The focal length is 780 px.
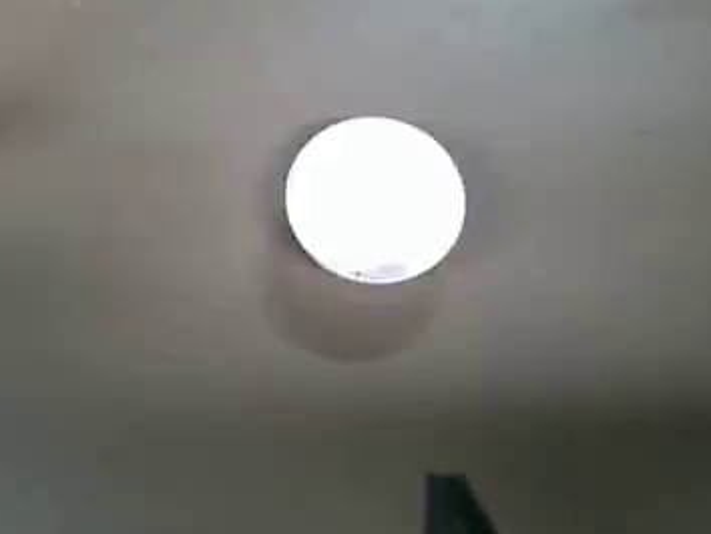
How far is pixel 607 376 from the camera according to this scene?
55.6 cm

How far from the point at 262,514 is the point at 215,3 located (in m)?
0.396

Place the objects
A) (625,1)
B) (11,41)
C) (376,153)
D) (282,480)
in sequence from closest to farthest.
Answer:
(282,480)
(376,153)
(11,41)
(625,1)

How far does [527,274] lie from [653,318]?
0.293ft

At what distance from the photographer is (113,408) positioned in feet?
1.679

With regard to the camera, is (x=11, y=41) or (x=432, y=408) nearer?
(x=432, y=408)

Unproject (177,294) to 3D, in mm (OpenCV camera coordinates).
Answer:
(-126, 19, 541)

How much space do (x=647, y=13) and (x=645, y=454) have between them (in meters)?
0.348

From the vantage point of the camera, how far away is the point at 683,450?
0.546 metres

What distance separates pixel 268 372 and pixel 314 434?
5.1cm

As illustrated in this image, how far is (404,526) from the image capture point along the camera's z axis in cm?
51.1

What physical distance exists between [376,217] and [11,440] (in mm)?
287

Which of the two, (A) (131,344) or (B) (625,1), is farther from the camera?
(B) (625,1)

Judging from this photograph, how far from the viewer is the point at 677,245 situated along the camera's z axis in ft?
1.939

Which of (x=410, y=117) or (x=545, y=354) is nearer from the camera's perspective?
(x=545, y=354)

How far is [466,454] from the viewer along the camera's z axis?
529 millimetres

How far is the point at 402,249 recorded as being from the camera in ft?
1.728

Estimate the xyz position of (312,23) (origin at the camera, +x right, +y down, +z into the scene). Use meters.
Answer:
(-0.035, -0.197, 0.621)

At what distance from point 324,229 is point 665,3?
0.356m

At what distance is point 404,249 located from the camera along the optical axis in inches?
20.74

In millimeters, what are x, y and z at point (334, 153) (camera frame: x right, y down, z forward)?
(-16, -79, 540)

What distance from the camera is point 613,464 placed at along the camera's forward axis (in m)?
0.538

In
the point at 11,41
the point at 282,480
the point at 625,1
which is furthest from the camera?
the point at 625,1
